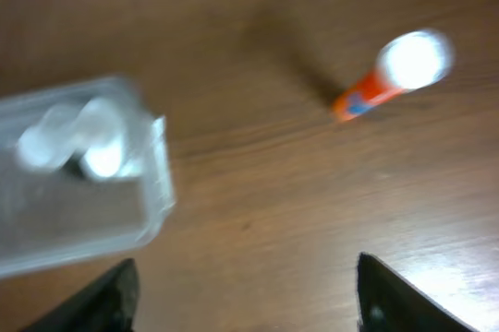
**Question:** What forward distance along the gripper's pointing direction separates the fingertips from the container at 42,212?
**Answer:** Estimated 21cm.

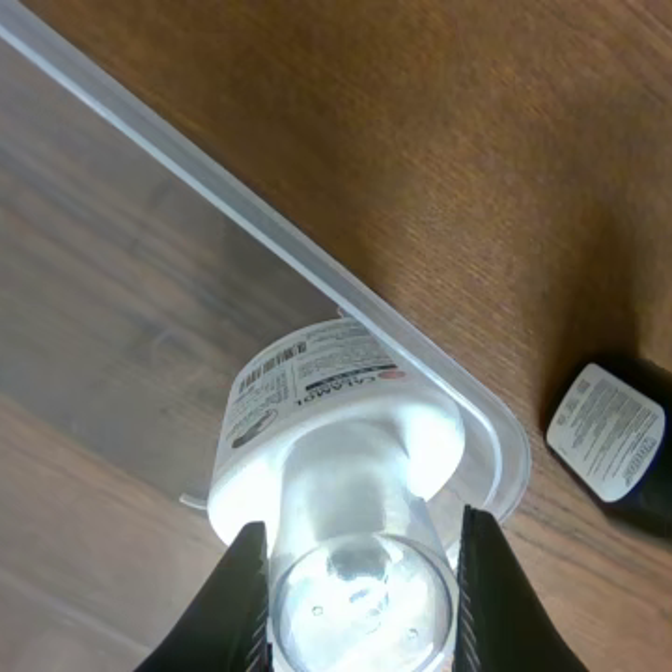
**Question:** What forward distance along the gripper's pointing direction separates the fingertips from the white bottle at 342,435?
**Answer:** Estimated 2cm.

